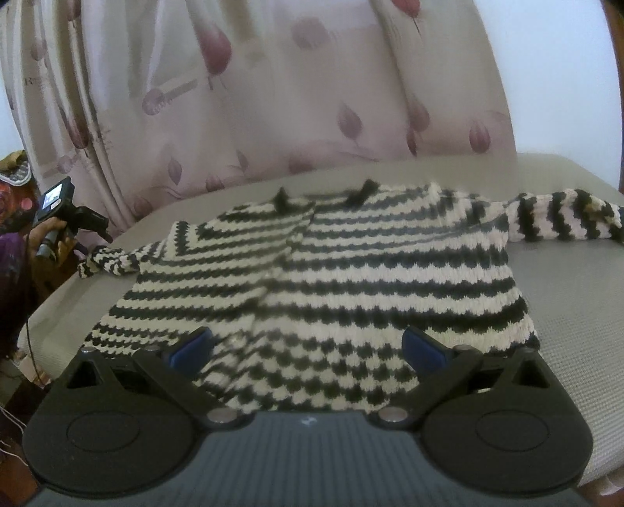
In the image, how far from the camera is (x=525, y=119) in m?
0.47

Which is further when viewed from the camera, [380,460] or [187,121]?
[187,121]

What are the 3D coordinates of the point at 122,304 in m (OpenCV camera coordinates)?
(-0.253, 0.065, 0.340)

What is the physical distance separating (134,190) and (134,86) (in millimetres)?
330

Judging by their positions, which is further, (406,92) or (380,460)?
(406,92)

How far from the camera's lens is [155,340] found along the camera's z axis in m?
0.26

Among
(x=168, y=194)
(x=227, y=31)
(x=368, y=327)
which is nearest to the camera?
(x=368, y=327)

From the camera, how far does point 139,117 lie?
0.67m

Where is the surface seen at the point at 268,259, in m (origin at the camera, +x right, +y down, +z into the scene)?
(-0.044, 0.003, 0.339)

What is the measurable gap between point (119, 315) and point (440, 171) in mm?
578

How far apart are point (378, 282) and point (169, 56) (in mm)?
774

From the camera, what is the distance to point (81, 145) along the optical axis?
2.259ft

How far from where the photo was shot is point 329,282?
0.910 ft

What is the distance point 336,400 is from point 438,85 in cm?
60.0

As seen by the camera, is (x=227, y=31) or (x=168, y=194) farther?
(x=168, y=194)

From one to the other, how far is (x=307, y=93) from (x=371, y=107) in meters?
0.15

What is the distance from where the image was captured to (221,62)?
0.51 metres

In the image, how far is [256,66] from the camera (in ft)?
1.75

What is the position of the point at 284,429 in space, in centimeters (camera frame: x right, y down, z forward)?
(-0.4, 3.5, 5.2)

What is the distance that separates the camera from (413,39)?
42.2cm

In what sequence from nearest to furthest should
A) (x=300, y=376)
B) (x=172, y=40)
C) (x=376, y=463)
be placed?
(x=376, y=463) < (x=300, y=376) < (x=172, y=40)

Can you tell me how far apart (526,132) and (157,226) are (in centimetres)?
93.3

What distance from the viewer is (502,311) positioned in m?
0.18
